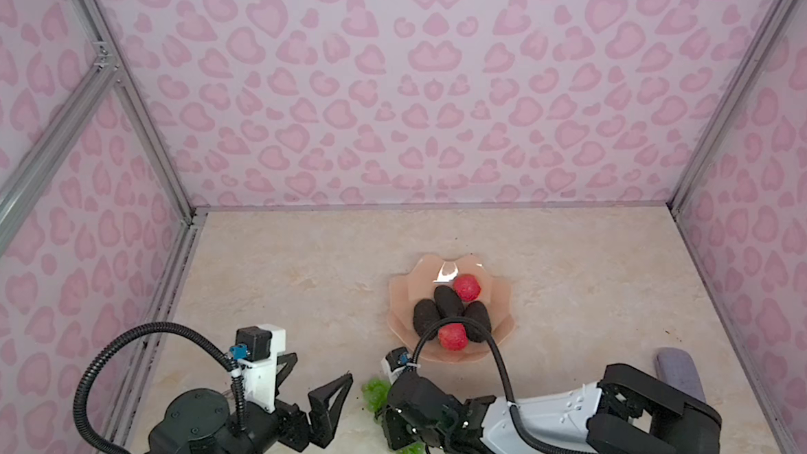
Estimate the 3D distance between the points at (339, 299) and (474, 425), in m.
0.48
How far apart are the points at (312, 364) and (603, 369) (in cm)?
54.6
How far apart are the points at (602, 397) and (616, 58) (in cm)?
72.7
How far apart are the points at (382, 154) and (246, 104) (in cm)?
30.4
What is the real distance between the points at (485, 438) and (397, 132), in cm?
69.5
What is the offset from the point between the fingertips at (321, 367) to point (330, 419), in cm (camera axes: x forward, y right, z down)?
-6.0, 2.0, 4.8
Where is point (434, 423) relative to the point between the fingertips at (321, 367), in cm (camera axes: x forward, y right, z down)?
2.6, 14.7, 8.1
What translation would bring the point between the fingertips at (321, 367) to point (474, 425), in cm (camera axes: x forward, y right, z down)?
-0.2, 19.8, 7.5
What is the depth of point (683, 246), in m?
1.17
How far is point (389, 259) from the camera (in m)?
1.13
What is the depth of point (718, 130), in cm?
107.5
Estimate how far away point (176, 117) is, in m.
1.07
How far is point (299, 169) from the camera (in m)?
1.18
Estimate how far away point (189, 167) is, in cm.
118.1
